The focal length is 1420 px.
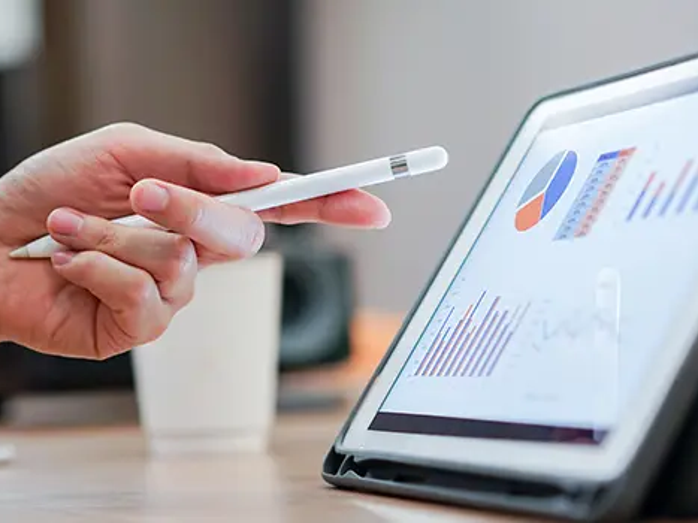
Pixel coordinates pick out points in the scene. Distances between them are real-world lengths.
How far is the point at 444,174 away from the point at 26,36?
1189 millimetres

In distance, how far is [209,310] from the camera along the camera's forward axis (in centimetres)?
108

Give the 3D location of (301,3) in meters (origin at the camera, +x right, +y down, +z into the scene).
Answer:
(-0.13, -0.69, 3.77)

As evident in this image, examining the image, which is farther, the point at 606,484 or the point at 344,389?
the point at 344,389

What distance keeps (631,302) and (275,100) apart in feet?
10.4

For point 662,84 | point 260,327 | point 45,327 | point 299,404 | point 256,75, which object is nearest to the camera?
point 662,84

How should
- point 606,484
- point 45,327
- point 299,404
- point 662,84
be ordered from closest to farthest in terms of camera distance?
point 606,484 < point 662,84 < point 45,327 < point 299,404

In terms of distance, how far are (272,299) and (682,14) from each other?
2177 mm

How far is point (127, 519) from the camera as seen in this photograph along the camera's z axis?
2.15ft

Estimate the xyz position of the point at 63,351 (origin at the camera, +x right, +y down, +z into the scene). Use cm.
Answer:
(-19, 6, 92)

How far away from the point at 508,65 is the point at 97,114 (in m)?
0.97

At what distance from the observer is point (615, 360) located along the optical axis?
55cm

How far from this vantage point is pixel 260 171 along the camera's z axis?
0.81 metres

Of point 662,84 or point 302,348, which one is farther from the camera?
point 302,348

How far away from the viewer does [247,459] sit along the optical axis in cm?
97

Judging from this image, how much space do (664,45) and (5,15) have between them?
1400 millimetres

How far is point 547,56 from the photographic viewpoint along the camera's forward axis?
327cm

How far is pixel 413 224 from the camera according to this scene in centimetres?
353

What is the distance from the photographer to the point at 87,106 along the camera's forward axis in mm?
3183

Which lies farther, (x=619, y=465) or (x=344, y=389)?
(x=344, y=389)

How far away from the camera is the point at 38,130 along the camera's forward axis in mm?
2330

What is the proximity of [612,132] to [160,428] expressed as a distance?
0.53m

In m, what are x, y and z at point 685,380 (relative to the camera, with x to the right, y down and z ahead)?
(0.12, 0.04, 0.51)
